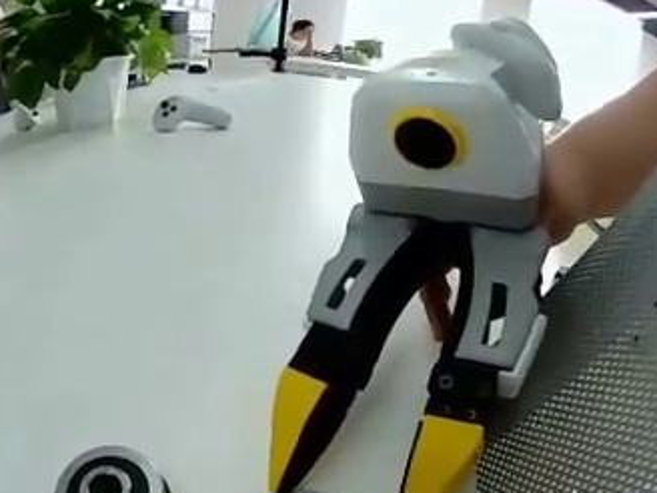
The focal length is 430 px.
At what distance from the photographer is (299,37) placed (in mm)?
4433

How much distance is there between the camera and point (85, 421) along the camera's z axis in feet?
0.511

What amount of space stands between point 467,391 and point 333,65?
3.045 metres

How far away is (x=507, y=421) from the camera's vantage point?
0.640ft

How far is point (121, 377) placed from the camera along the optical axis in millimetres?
182

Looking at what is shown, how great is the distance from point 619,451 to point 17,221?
1.557 feet

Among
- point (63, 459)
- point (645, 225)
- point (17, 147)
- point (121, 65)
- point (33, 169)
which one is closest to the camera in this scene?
point (63, 459)

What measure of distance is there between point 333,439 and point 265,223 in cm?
21.6

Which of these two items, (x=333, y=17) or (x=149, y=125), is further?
(x=333, y=17)

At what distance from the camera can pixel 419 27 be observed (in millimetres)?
4497

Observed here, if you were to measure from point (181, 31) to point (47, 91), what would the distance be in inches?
142.99

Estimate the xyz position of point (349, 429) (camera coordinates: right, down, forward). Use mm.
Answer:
(9, 80, 173)

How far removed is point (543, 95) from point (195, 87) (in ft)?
3.885

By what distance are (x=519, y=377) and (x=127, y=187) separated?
0.400m

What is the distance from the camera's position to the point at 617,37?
383.2 cm

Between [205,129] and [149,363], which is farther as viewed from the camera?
[205,129]

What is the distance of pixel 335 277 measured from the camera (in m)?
0.181

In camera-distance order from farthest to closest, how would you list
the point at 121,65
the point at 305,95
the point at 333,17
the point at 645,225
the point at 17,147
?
the point at 333,17 > the point at 305,95 > the point at 121,65 > the point at 17,147 > the point at 645,225

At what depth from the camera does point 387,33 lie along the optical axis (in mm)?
4565

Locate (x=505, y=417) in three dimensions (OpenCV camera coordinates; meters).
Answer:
(0.095, 0.088, 0.198)

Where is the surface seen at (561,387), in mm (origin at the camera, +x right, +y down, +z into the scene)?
(115, 64, 176)

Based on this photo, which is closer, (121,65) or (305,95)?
(121,65)

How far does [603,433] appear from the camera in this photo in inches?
5.49
